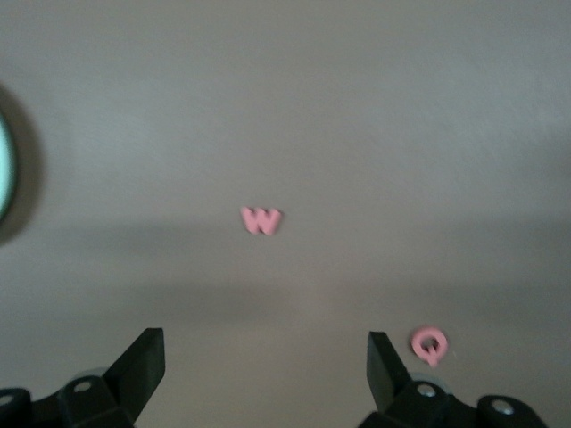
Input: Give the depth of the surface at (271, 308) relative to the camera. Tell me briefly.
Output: I'd estimate 35.5 centimetres.
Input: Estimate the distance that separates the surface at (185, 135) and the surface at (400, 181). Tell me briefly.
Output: Just about 21.4 centimetres.
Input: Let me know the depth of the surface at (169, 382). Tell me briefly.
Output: 37.6 centimetres.
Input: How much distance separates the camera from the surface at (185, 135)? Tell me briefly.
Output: I'd say 34.1 centimetres.
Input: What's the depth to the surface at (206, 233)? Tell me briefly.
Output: About 35.1 centimetres from the camera.
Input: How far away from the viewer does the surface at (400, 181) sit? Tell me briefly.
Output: That's 32.9 centimetres.
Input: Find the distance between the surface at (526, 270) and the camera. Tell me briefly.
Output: It's about 32.9 centimetres away.
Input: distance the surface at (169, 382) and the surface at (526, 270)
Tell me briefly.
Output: Looks like 38.4 centimetres.
